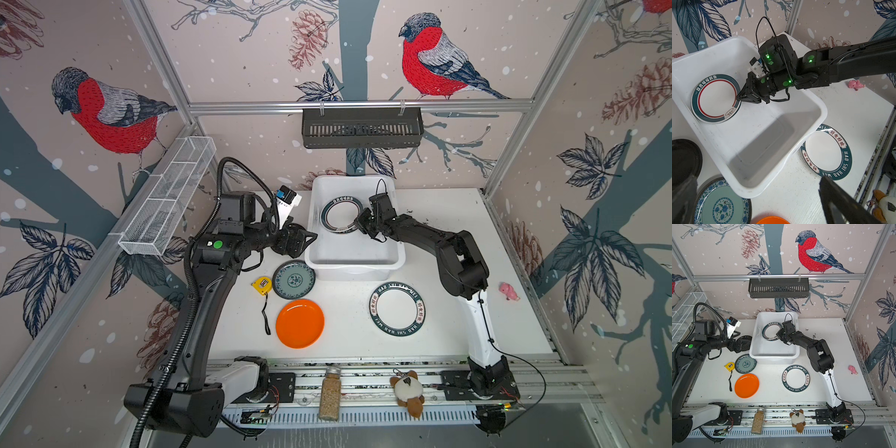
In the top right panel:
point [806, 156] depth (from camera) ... 45.3cm
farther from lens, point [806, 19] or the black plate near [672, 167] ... Point [806, 19]
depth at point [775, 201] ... 36.5cm
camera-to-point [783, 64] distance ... 30.3cm
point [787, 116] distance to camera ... 49.9cm
